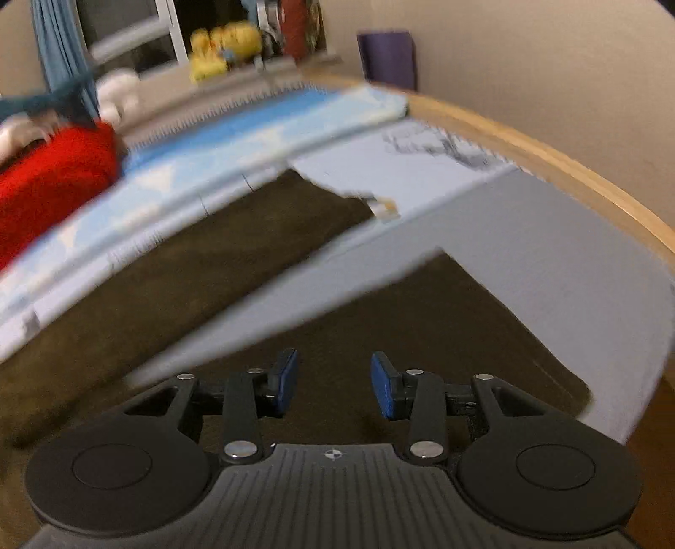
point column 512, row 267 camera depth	335mm.
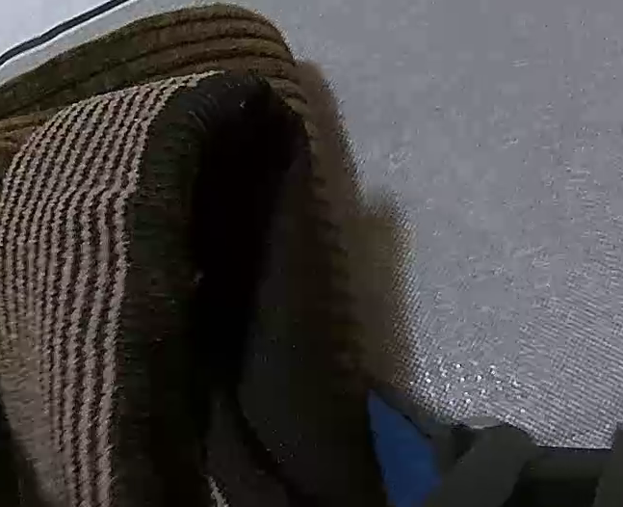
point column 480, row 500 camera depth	79mm.
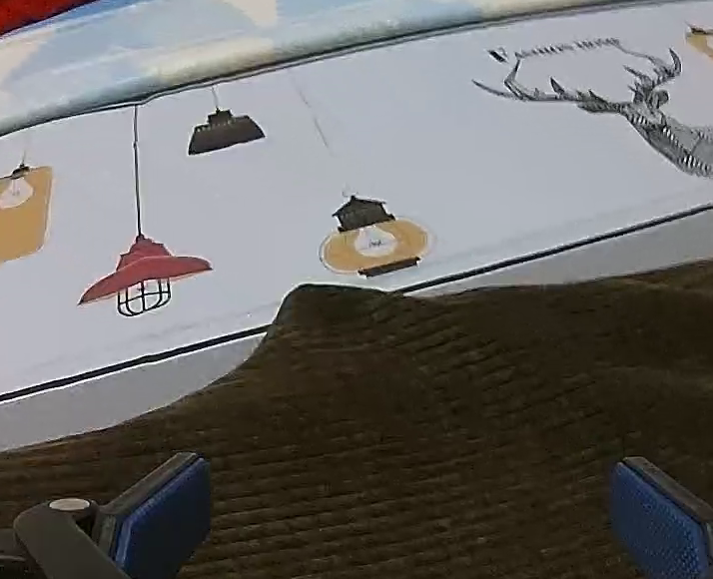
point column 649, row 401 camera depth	296mm.
